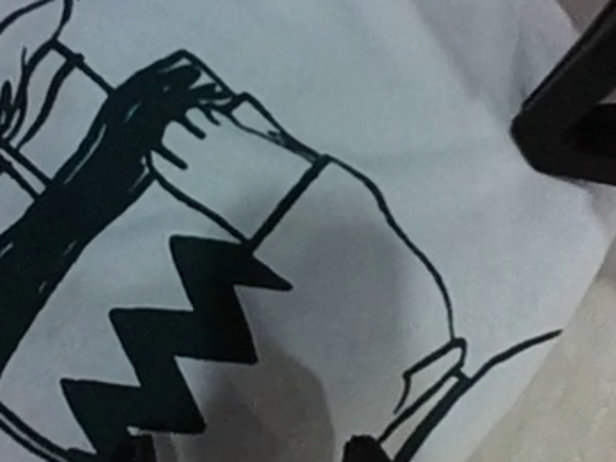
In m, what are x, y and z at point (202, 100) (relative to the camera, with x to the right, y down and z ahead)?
(-0.020, -0.025, 0.113)

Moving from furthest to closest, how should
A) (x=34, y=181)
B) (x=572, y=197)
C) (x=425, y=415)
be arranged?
(x=572, y=197)
(x=425, y=415)
(x=34, y=181)

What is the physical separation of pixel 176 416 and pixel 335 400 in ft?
0.104

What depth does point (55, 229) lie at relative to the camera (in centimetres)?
10.5

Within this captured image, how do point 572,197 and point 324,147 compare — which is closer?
point 324,147

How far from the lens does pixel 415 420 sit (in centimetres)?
12.6

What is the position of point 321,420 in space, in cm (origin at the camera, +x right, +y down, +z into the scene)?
(0.3, 3.8, 11.8)

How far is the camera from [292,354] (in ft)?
0.385

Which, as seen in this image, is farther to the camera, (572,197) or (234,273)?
(572,197)

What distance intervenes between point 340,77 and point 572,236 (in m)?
0.076

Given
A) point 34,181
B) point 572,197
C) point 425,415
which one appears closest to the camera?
point 34,181

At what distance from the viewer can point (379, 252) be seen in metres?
0.127

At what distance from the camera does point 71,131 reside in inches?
4.27

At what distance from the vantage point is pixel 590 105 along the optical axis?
0.122 metres

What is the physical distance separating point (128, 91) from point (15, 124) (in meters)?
0.025

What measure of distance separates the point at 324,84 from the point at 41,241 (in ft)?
0.216

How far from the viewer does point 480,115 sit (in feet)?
0.470

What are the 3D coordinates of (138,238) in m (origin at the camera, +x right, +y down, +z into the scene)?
(-0.031, 0.002, 0.108)

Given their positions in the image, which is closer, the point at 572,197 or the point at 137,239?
the point at 137,239

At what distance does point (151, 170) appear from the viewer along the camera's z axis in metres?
0.110

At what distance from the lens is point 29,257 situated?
4.09 inches

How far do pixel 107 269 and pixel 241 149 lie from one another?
0.113ft

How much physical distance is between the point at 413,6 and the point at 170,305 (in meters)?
0.086
